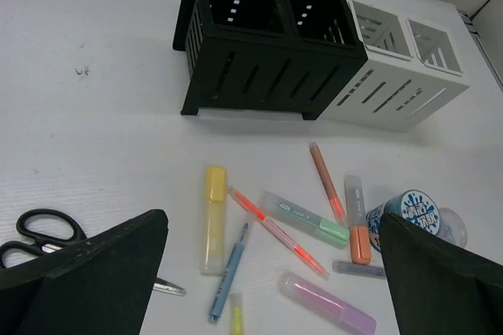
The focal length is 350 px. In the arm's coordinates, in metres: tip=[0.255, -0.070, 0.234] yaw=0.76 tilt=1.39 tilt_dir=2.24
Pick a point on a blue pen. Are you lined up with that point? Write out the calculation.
Blue pen: at (238, 248)
Where the gripper would land if lowered vertically: (178, 297)
Offset right in the picture ≈ 0.053 m
Offset up in the picture ≈ 0.052 m
Picture right, in the arm's axes = (cos(yaw), sin(yaw)) = (cos(0.76), sin(0.76)) = (0.725, 0.689)
Picture up, in the arm's axes = (-sin(yaw), cos(yaw)) = (-0.689, 0.725)
Move = offset right · picture right + offset up · picture up = 0.053 · (0.725, 0.689) + 0.052 · (-0.689, 0.725) = (0.003, 0.074) m
New position = tip + move = (0.255, -0.070) + (0.003, 0.074) = (0.258, 0.004) m
Length of the move = √(0.003² + 0.074²) = 0.074 m
Lined up (within 0.02 m)? 0.074 ≥ 0.02, so no
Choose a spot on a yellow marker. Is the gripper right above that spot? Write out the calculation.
Yellow marker: at (216, 186)
Where the gripper would land if lowered vertically: (178, 297)
Offset right in the picture ≈ 0.022 m
Offset up in the picture ≈ 0.113 m
Picture right, in the arm's axes = (cos(yaw), sin(yaw)) = (cos(0.76), sin(0.76)) = (0.725, 0.689)
Picture up, in the arm's axes = (-sin(yaw), cos(yaw)) = (-0.689, 0.725)
Move = offset right · picture right + offset up · picture up = 0.022 · (0.725, 0.689) + 0.113 · (-0.689, 0.725) = (-0.062, 0.097) m
New position = tip + move = (0.255, -0.070) + (-0.062, 0.097) = (0.193, 0.027) m
Length of the move = √((-0.062)² + 0.097²) = 0.115 m
Lined up (within 0.02 m)? 0.115 ≥ 0.02, so no
